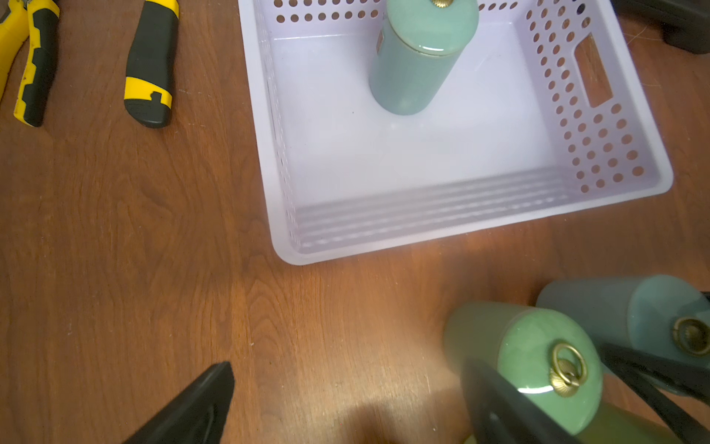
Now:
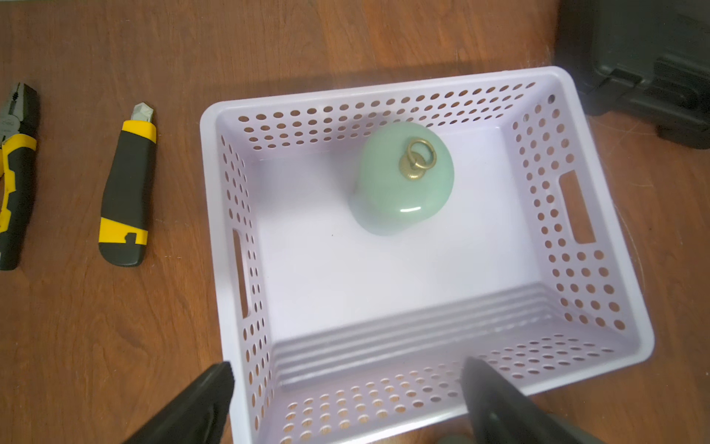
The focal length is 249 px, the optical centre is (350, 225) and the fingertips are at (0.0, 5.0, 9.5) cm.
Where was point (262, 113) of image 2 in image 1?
out of view
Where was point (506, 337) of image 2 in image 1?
[523, 213]
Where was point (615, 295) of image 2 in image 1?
[633, 143]
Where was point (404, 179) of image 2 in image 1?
[432, 5]
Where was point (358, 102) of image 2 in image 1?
out of view
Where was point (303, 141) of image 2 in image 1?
[325, 15]
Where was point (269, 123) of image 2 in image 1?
out of view
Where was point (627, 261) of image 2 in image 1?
[646, 109]
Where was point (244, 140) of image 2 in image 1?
[269, 3]
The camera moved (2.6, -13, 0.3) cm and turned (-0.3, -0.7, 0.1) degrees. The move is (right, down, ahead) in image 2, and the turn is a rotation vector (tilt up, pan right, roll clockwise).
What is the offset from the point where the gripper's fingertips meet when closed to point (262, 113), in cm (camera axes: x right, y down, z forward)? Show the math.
Match in image 1: out of view, so can't triangulate
Depth by eye ≈ 21.4 cm
Right of the camera ≈ -7.5 cm
Down from the camera ≈ -9.1 cm
Offset = (right, down, depth) − fingertips = (-7.5, -9.1, 21.4) − (0.0, 5.0, 9.5) = (-7.5, -14.1, 11.9) cm
Between the fingers? no
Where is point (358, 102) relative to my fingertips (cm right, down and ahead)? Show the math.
Match in image 1: out of view, so can't triangulate
Depth by eye ≈ 22.5 cm
Right of the camera ≈ 0.7 cm
Down from the camera ≈ -10.5 cm
Offset = (right, down, depth) − fingertips = (0.7, -10.5, 22.5) − (0.0, 5.0, 9.5) = (0.7, -15.5, 13.0) cm
Between the fingers? no
